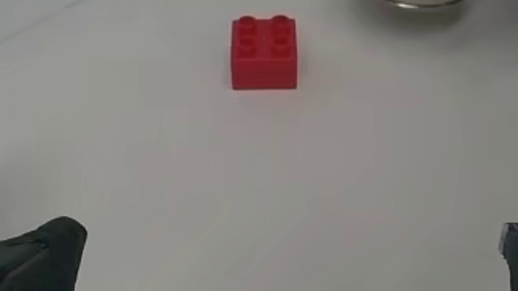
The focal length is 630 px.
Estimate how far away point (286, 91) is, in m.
0.30
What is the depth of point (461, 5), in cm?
33.0
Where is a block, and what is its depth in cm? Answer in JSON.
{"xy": [264, 53], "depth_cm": 29.1}
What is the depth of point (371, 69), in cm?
30.4
